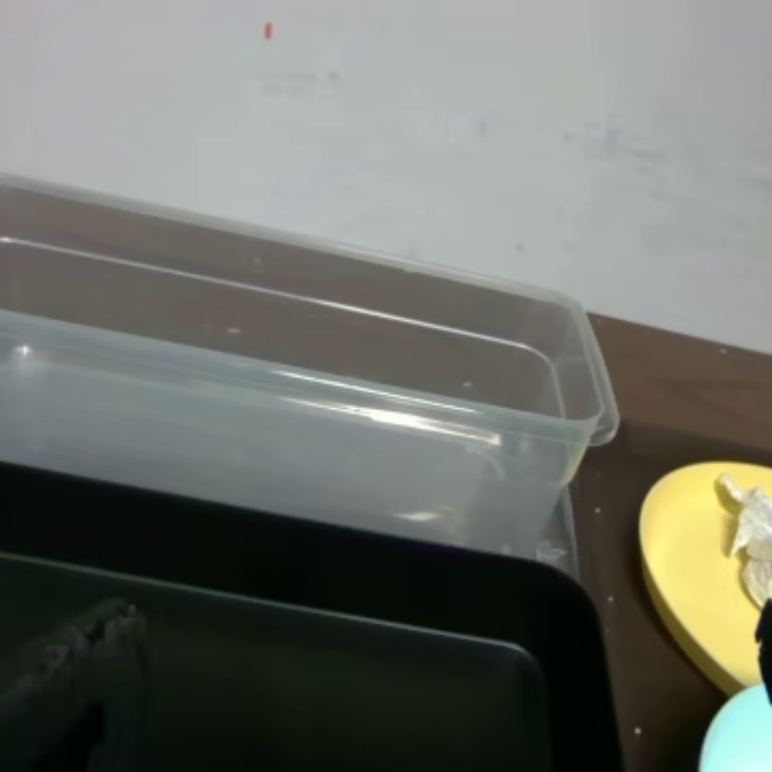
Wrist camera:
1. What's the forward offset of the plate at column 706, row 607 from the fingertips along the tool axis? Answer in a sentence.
Moving straight along its axis, the tool tip reaches the level of the plate at column 706, row 607 after 18.2 cm.
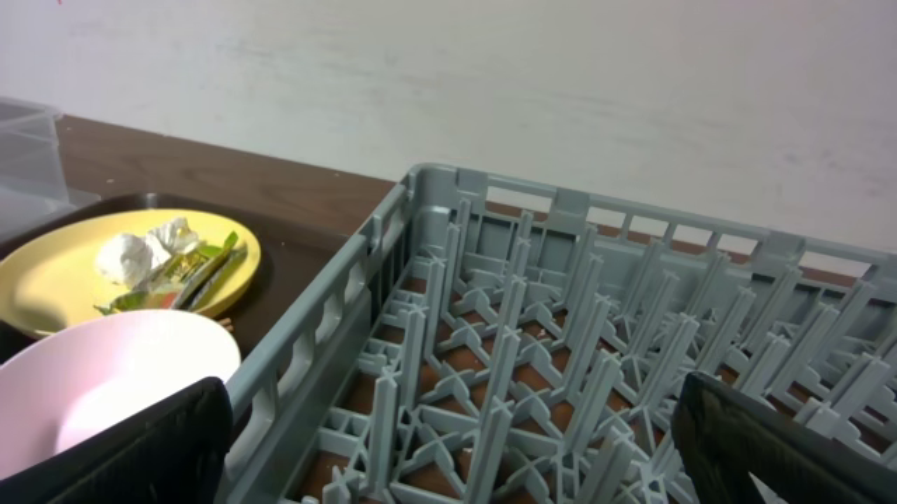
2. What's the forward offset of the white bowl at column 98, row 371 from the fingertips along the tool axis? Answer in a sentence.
Moving straight along its axis, the tool tip reaches the level of the white bowl at column 98, row 371 after 14.2 cm.
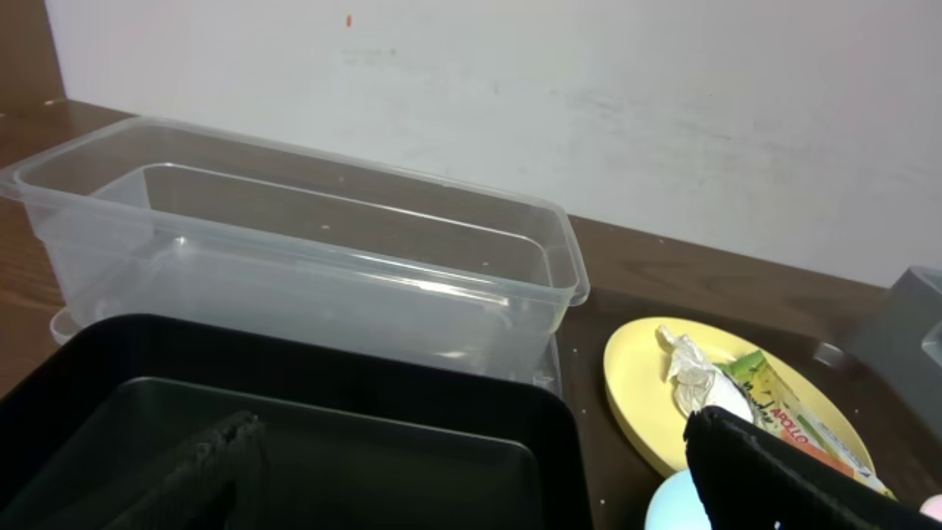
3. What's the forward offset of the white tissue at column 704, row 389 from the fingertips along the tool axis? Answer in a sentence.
Moving straight along its axis, the tool tip reaches the level of the white tissue at column 704, row 389 after 18.9 cm.
